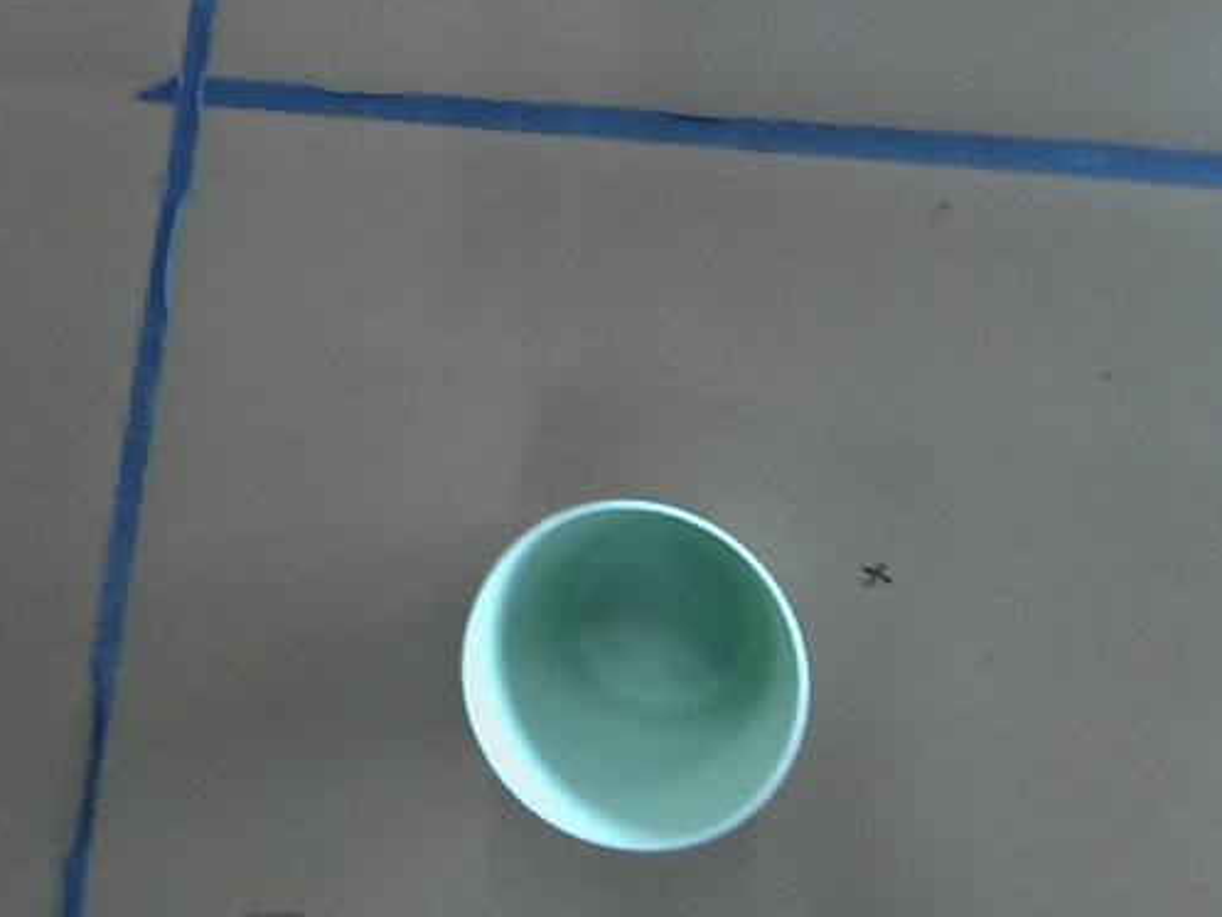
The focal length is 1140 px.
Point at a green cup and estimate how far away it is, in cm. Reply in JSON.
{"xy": [638, 709], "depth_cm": 32.6}
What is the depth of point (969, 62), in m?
0.330
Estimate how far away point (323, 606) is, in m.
0.356
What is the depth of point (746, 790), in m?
0.252
